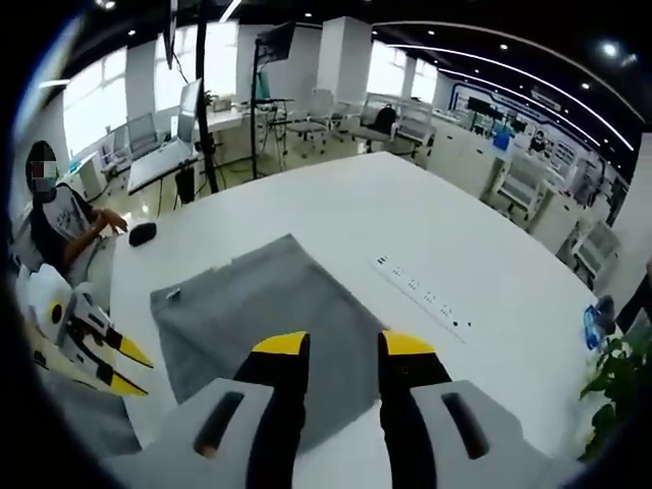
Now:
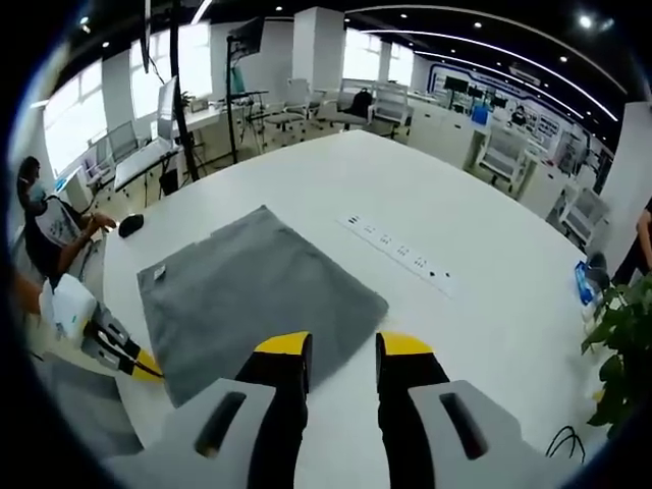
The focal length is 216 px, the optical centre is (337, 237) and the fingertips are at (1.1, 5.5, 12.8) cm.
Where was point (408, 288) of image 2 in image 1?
[432, 338]
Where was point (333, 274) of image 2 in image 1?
[363, 320]
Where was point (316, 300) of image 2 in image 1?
[344, 346]
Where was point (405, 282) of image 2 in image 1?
[431, 332]
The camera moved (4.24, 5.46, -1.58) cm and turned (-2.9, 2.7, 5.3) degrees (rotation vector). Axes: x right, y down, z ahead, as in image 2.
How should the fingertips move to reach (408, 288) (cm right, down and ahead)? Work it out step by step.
Match in image 1: (432, 338)
Lens distortion: too large to triangulate
Depth ≈ 34.8 cm
Right of the camera ≈ 12.0 cm
Down from the camera ≈ 8.8 cm
From the fingertips = (right, down, depth) - fingertips = (12.0, 8.8, 34.8) - (1.1, 5.5, 12.8) = (10.9, 3.3, 22.0) cm
Between the fingers? no
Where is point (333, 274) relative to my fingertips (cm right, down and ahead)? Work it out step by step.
Match in image 1: (363, 320)
Lens distortion: too large to triangulate
Depth ≈ 36.6 cm
Right of the camera = (x - centre x) × depth / focal length = (333 - 337) × 36.6 / 216 = -0.7 cm
Down from the camera = (y - centre y) × depth / focal length = (274 - 237) × 36.6 / 216 = 6.3 cm
From the fingertips = (right, down, depth) - fingertips = (-0.7, 6.3, 36.6) - (1.1, 5.5, 12.8) = (-1.8, 0.8, 23.8) cm
Between the fingers? no
